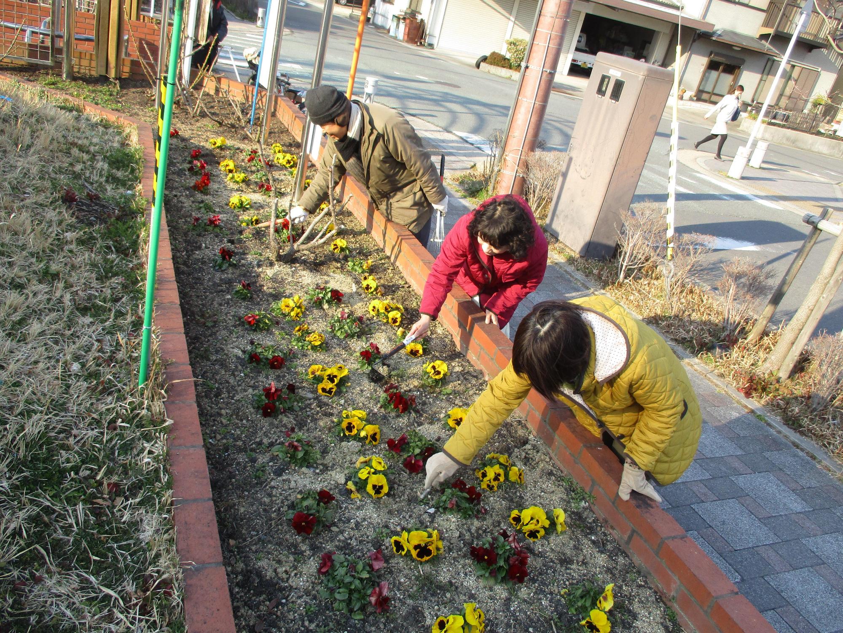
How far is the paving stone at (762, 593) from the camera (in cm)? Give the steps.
Edge pixels: (736, 584), (789, 604)
Real size ≈ 26.7 cm
Size in pixels = √((789 − 736)² + (604 − 584)²) = 57 px
Focal length ≈ 600 px
Distance = focal length × real size / size in pixels = 600 × 26.7 / 57 = 281.1 cm
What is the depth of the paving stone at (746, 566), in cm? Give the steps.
Edge pixels: (727, 562), (777, 552)
Real size ≈ 25.4 cm
Size in pixels = √((777 − 727)² + (562 − 552)²) = 51 px
Distance = focal length × real size / size in pixels = 600 × 25.4 / 51 = 298.8 cm
